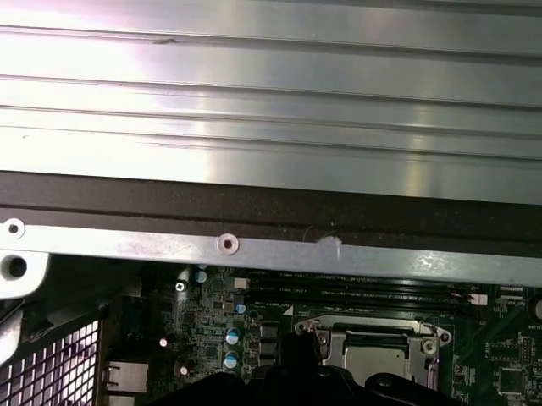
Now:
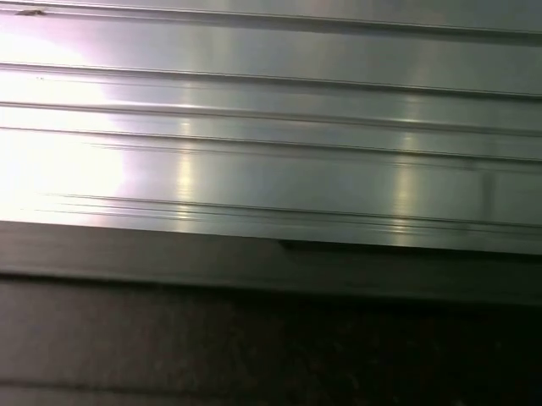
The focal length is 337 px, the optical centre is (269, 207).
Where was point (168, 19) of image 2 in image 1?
[281, 46]
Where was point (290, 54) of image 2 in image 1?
[380, 75]
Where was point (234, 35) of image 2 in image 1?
[335, 60]
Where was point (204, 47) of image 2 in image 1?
[311, 69]
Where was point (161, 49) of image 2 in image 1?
[275, 70]
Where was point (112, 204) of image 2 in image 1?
hidden
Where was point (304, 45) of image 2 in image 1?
[392, 68]
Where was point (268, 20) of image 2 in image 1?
[363, 48]
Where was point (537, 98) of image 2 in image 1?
out of view
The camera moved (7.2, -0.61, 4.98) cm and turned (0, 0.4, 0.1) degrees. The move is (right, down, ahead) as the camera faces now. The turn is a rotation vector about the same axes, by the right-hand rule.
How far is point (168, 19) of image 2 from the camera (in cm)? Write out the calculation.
Same point in image 1: (281, 46)
Lens distortion: small
Without the rotation = (281, 46) rotated by (0, -0.4, -0.1) degrees = (278, 46)
Shift in x = 278 − 168 = 110 px
Pixels from centre = 278 − 269 = 9 px
Depth = (focal length × move right − pixels from centre × move ahead) / shift = (337 × 7.2 − 9 × 4.98) / 110 = (2426.4 − 44.82) / 110 = 2381.58 / 110 = 21.7 cm
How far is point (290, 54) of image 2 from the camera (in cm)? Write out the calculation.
Same point in image 1: (380, 75)
Lens distortion: small
Without the rotation = (380, 75) rotated by (0, -0.4, -0.1) degrees = (377, 75)
Shift in x = 377 − 290 = 87 px
Pixels from centre = 377 − 269 = 108 px
Depth = (focal length × move right − pixels from centre × move ahead) / shift = (337 × 7.2 − 108 × 4.98) / 87 = (2426.4 − 537.84) / 87 = 1888.56 / 87 = 21.7 cm
